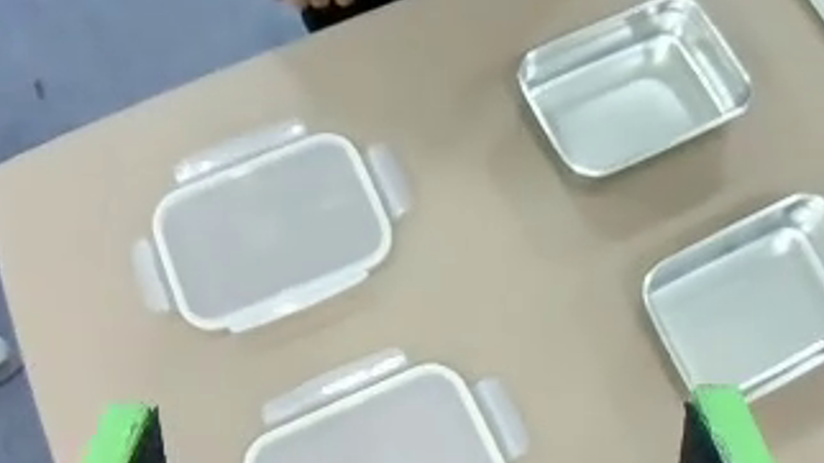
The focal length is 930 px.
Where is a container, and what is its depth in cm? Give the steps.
Pixel: (633, 85)
Edges: (606, 22), (664, 150)
Apparent size = √((664 − 606)² + (150 − 22)²) = 141 px
Physical size ≈ 12.4 cm
Depth = focal length × physical size / apparent size = 930 × 12.4 / 141 = 81.8 cm
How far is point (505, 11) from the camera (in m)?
0.85
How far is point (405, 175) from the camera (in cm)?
78.9
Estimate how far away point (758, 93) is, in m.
0.82
